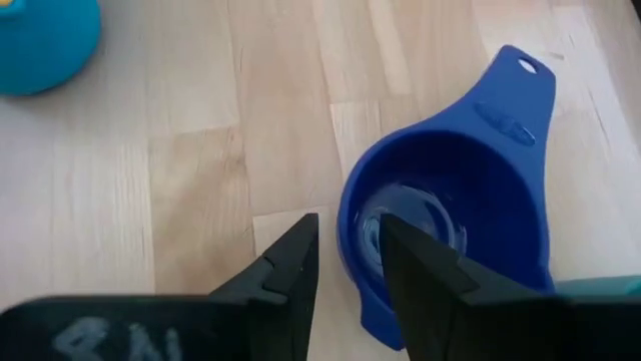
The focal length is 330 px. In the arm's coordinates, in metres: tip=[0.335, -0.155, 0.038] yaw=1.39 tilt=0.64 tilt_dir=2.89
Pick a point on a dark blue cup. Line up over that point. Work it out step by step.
Dark blue cup: at (461, 210)
Spot straight below the gripper: (335, 246)
Offset right in the picture ~ 0.055 m
Offset up in the picture ~ 0.014 m
Picture right, in the arm's axes = (cos(yaw), sin(yaw)) = (cos(1.39), sin(1.39)) = (0.180, 0.984)
Picture up, in the arm's axes = (-sin(yaw), cos(yaw)) = (-0.984, 0.180)
Move = offset right * picture right + offset up * picture up = 0.055 * (0.180, 0.984) + 0.014 * (-0.984, 0.180) = (-0.004, 0.057) m
New position = tip + move = (0.335, -0.155) + (-0.004, 0.057) = (0.331, -0.098) m
Distance to move = sqrt((-0.004)**2 + 0.057**2) = 0.057 m
Lined up before the move (within 0.02 m)? 0.057 >= 0.02, so no
